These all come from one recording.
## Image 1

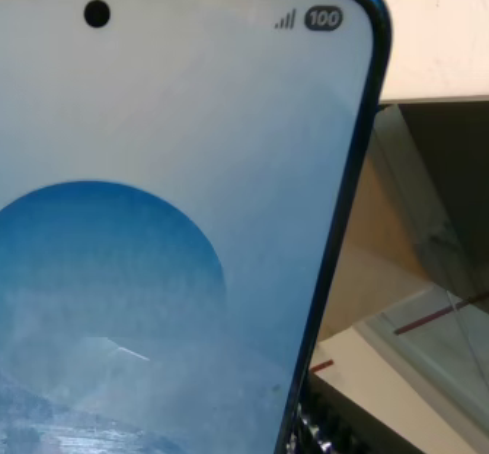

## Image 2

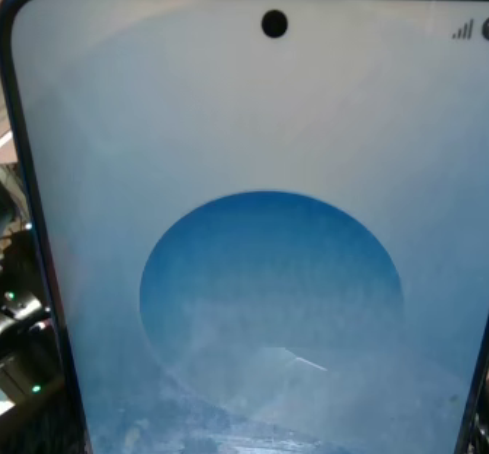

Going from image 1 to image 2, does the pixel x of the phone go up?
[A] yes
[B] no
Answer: A
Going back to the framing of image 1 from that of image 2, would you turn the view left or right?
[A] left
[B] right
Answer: B
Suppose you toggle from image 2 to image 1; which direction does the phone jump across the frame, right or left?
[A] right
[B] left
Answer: B
